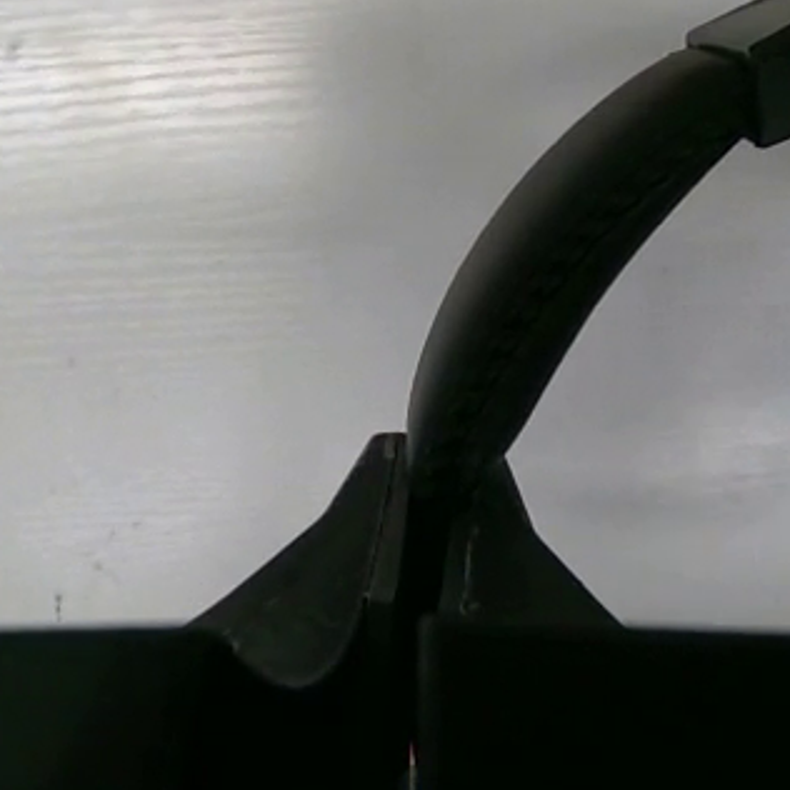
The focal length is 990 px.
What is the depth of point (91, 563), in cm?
33.7
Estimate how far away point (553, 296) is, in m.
0.102
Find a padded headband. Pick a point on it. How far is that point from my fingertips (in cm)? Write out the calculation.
Where the fingertips would meet: at (442, 464), depth ≈ 14.9 cm
Padded headband: at (573, 221), depth ≈ 10.0 cm
Ahead = object depth − fingertip depth = 10.0 − 14.9 = -4.9 cm
Right of the fingertips ≈ 1.5 cm
Down from the fingertips ≈ -3.0 cm
Total distance = √(ahead² + right² + down²) = √((-4.9)² + 1.5² + (-3.0)²) = 5.9 cm
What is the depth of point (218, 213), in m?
0.311
